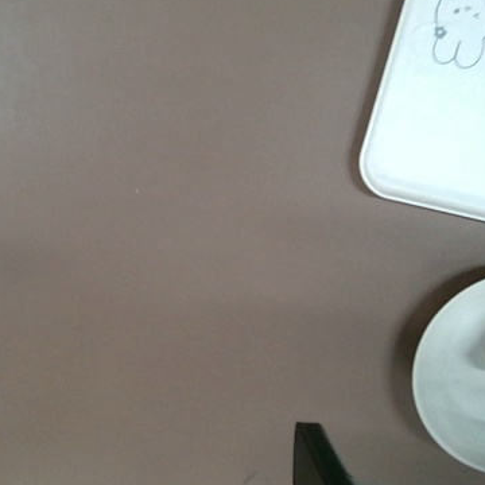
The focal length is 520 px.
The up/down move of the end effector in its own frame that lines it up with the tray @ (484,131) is fifteen centimetres up.
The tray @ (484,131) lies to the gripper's right.
